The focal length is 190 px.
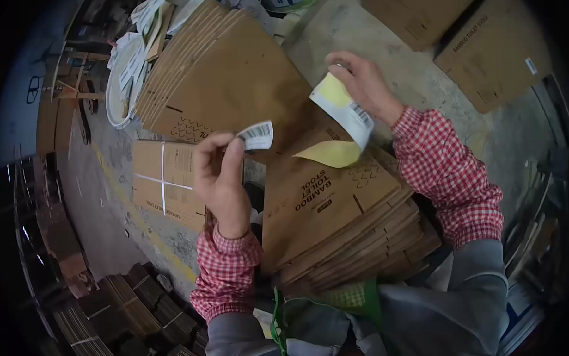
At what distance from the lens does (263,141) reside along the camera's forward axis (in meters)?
0.22

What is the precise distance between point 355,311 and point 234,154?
0.26 meters

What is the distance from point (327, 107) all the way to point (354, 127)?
2.09 inches

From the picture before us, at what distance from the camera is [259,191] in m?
0.82

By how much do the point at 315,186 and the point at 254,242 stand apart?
0.680 feet

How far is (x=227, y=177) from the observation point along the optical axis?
0.709ft

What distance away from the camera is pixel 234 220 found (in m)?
0.23

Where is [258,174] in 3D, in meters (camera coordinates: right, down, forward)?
(-0.109, -0.015, 0.821)

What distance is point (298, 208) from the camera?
43.1cm

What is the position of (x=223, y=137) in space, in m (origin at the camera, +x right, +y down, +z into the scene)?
(-0.069, -0.046, 0.209)

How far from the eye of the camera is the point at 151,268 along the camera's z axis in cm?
116.8

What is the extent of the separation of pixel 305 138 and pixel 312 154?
0.32 m

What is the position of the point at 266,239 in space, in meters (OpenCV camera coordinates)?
(-0.043, 0.145, 0.443)

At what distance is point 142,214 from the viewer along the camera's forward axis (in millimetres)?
1131

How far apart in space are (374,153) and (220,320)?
0.42 metres

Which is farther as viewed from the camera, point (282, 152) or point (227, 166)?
point (282, 152)

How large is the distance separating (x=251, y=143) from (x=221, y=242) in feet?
0.46

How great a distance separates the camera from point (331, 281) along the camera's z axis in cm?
32.7

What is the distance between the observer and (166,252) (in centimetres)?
111.7
